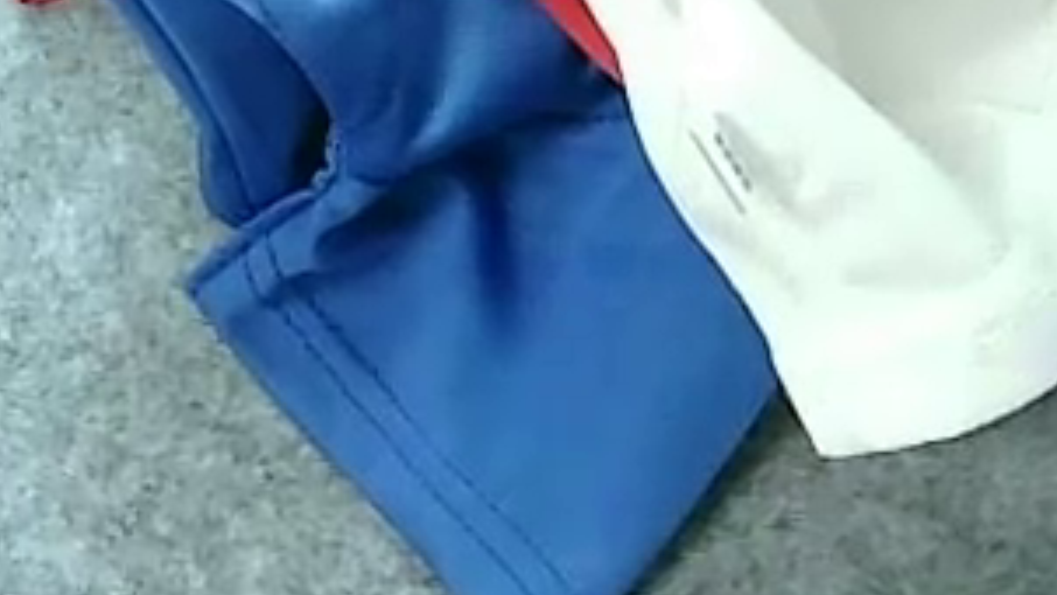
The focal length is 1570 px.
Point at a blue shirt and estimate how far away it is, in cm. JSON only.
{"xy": [442, 264], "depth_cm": 28.5}
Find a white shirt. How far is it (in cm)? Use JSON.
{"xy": [929, 15], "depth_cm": 23.5}
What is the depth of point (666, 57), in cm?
19.9
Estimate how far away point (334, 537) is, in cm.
29.3
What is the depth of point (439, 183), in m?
0.280
